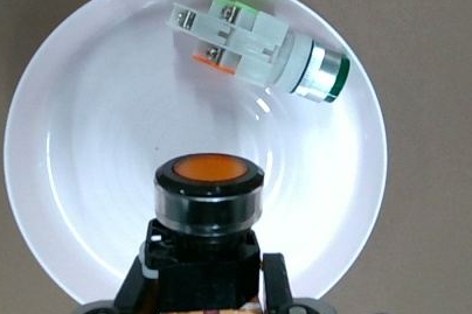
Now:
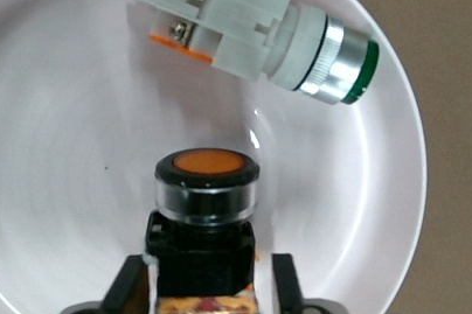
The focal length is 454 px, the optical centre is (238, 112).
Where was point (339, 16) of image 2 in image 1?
[322, 41]
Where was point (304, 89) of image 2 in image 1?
[297, 91]
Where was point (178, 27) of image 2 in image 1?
[212, 51]
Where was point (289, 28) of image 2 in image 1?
[286, 50]
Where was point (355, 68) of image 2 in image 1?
[332, 77]
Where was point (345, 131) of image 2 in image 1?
[328, 122]
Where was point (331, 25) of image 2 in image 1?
[315, 47]
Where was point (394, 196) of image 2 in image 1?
[365, 170]
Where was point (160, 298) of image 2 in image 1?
moved
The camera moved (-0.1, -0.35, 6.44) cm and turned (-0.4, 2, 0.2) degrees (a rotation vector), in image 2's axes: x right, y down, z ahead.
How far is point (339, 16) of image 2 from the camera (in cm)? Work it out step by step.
Match in image 1: (322, 41)
Lens distortion: small
With the camera's turn undone = (322, 41) rotated by (0.4, -2, -0.2) degrees = (306, 38)
Parallax in x = 306 - 339 = -33 px
Pixels from centre = 306 - 238 = 68 px
Depth = (focal length * move right - pixels from centre * move ahead) / parallax = (454 * (-0.1) - 68 * 6.44) / (-33) = (-45.4 - 437.92) / (-33) = -483.32 / (-33) = 14.6 cm
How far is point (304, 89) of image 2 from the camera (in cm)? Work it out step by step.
Match in image 1: (297, 91)
Lens distortion: small
With the camera's turn undone = (297, 91) rotated by (0.4, -2, -0.2) degrees = (281, 88)
Parallax in x = 281 - 304 = -23 px
Pixels from centre = 281 - 238 = 43 px
Depth = (focal length * move right - pixels from centre * move ahead) / parallax = (454 * (-0.1) - 43 * 6.44) / (-23) = (-45.4 - 276.92) / (-23) = -322.32 / (-23) = 14.0 cm
